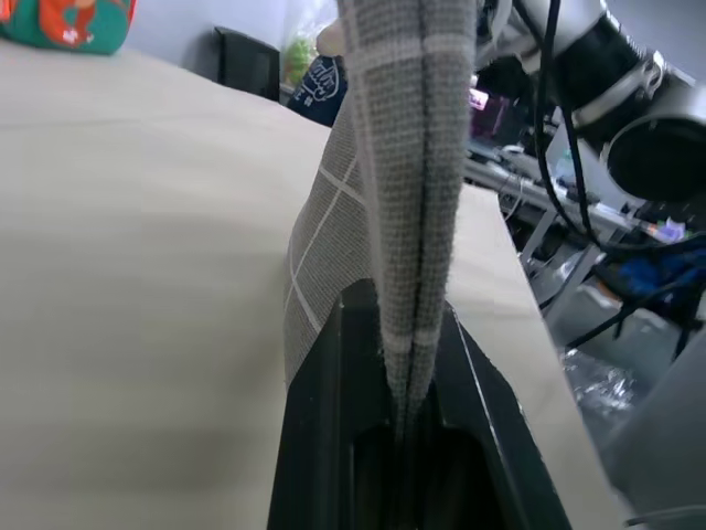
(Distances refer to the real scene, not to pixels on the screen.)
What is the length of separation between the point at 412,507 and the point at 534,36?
0.276 meters

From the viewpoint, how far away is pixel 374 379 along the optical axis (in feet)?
0.199

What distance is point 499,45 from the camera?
0.847 feet

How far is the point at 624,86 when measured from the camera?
0.277m

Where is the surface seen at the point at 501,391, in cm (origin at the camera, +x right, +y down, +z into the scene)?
(2.1, 1.8, 6.1)

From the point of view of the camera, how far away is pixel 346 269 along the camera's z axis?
0.116 meters

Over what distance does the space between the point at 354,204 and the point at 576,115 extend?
245mm

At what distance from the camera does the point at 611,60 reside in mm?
272

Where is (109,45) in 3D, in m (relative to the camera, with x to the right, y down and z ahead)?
(-0.353, -0.320, 0.622)

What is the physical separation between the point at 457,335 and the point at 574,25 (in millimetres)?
279

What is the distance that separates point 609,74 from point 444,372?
0.967 ft

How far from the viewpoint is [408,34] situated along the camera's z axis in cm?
5.8

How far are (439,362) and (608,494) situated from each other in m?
0.200

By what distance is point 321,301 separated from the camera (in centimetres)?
12.2

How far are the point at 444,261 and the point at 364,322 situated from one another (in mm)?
19

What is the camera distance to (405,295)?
5.9 centimetres

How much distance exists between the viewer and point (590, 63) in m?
0.273

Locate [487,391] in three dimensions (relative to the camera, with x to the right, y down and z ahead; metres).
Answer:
(0.019, 0.017, 0.060)
